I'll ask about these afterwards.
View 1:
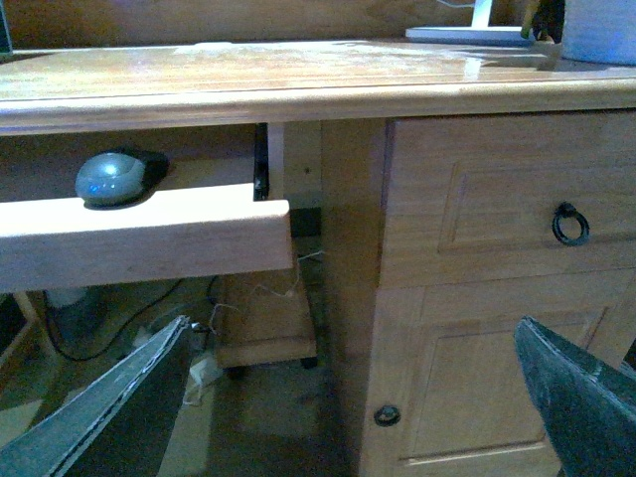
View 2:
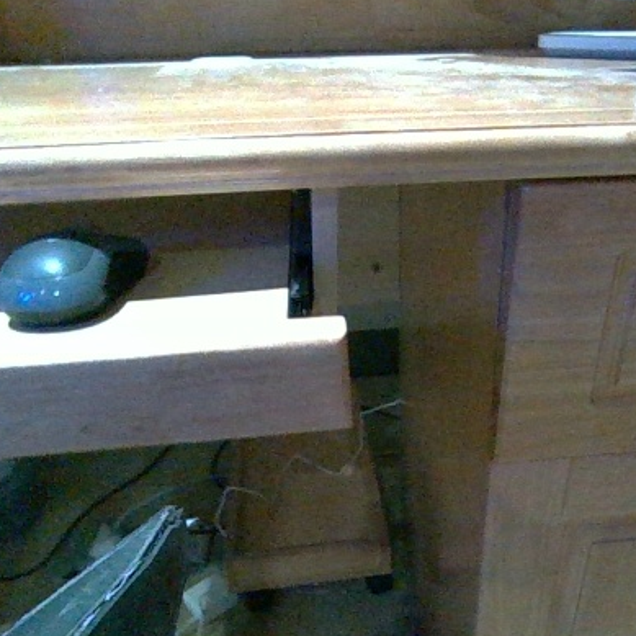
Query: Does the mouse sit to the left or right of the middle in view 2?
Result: left
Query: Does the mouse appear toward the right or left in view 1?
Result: left
